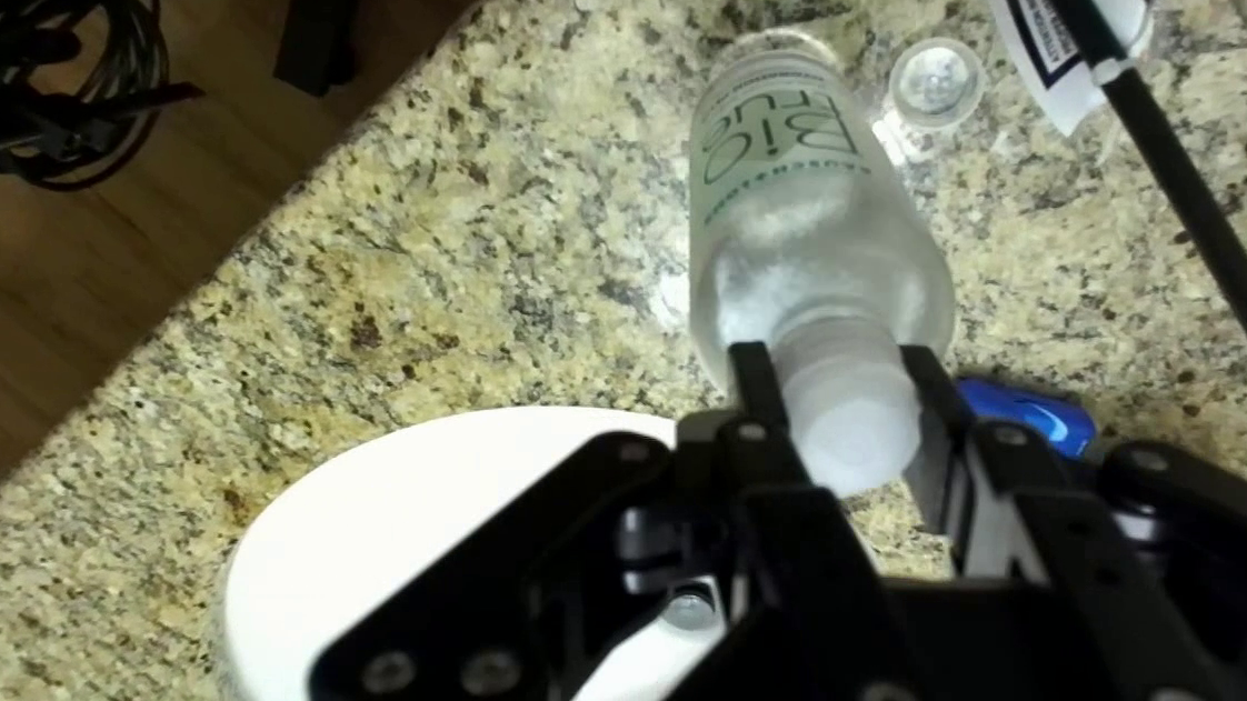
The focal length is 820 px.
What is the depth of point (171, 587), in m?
0.442
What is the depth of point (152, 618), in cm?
45.5
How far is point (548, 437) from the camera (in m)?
0.375
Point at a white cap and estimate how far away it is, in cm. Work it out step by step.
Location: (849, 391)
Endpoints: (822, 320), (877, 485)
Apparent size = sqrt((877 - 822)**2 + (485 - 320)**2) = 174 px
Physical size ~ 3.3 cm
Distance = focal length * physical size / apparent size = 820 * 3.3 / 174 = 15.6 cm
